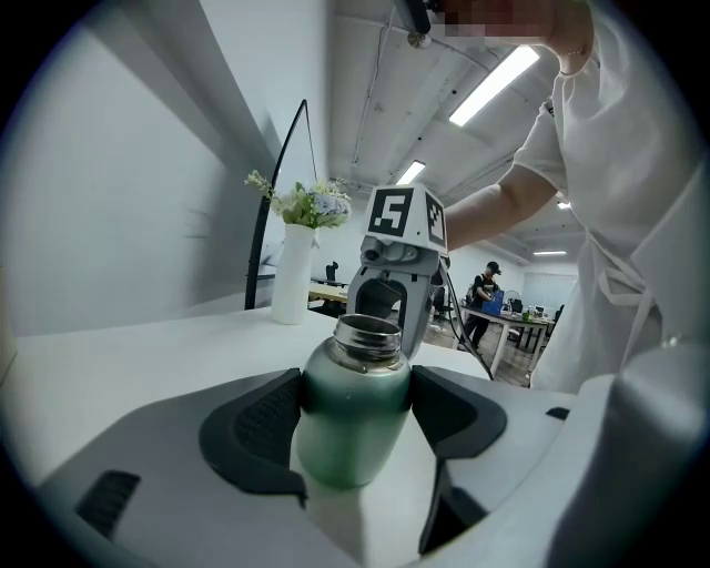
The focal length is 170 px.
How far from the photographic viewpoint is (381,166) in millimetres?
3294

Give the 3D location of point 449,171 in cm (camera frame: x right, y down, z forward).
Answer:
(207.4, -251.9, 300.4)

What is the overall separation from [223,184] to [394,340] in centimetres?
101.2

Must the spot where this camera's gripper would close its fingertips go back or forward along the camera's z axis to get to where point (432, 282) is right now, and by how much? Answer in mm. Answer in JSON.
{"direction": "forward", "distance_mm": 74}

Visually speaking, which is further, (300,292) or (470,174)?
(470,174)

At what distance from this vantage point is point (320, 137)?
1.75m

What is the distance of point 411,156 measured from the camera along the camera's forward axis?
2830mm

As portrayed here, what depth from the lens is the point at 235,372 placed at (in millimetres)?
175

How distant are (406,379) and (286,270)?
0.37 metres

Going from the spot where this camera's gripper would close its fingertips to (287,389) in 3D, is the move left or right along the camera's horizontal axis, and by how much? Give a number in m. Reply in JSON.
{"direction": "left", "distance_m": 0.039}

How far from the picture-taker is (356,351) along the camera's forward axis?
75 millimetres

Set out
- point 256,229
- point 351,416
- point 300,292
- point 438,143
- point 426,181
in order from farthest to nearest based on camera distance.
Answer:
1. point 426,181
2. point 438,143
3. point 256,229
4. point 300,292
5. point 351,416

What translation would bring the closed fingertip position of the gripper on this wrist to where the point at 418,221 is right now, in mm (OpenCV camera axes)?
(51, -114, 38)

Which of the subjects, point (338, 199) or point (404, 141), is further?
point (404, 141)

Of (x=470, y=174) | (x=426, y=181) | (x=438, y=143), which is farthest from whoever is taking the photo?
(x=426, y=181)

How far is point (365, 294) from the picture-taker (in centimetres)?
22.5

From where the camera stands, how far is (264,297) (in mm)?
1503

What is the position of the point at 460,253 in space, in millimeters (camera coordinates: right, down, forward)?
(3553, -1068, 5092)

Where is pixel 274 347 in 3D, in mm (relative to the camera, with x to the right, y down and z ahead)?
(-141, 109, 263)

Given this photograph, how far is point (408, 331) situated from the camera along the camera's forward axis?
6.56 inches

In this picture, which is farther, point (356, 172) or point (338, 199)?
point (356, 172)

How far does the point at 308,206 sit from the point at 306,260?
0.424 feet

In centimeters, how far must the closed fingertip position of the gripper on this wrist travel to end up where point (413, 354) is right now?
8.0

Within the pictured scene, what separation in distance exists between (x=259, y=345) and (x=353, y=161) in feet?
12.54

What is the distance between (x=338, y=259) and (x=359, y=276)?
4.55m

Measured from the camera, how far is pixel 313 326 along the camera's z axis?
16.21 inches

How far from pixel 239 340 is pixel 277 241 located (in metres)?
0.58
